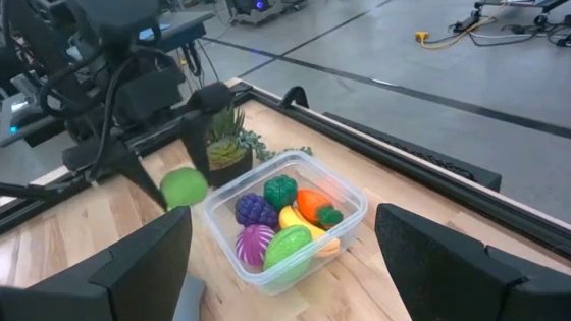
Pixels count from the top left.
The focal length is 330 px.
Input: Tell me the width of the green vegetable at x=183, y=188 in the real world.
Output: approx. 4.6 cm
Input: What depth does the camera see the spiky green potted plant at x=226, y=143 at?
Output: approx. 54.2 cm
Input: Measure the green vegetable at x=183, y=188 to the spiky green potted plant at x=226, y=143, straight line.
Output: approx. 20.9 cm
